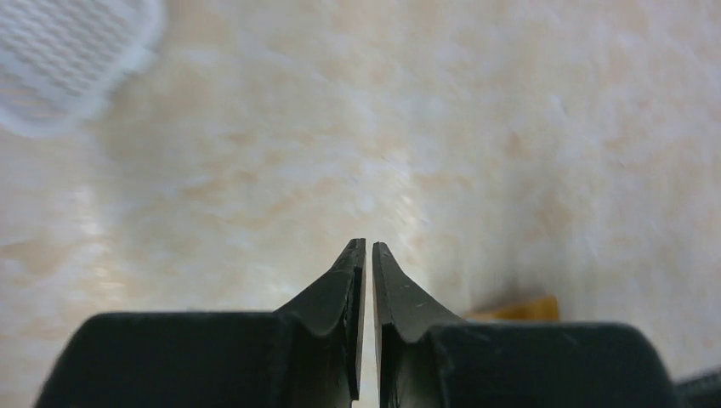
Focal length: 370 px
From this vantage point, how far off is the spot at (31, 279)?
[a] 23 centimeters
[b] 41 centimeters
a
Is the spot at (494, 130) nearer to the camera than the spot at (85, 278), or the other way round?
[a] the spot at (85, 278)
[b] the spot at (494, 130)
a
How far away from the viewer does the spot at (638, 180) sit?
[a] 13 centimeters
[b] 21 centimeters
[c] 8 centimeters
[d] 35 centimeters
d
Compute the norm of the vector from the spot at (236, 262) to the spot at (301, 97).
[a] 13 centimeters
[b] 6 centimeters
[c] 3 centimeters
a
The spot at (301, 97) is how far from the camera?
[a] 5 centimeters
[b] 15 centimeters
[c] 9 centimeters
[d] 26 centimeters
d
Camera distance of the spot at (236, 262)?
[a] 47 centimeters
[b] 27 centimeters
b
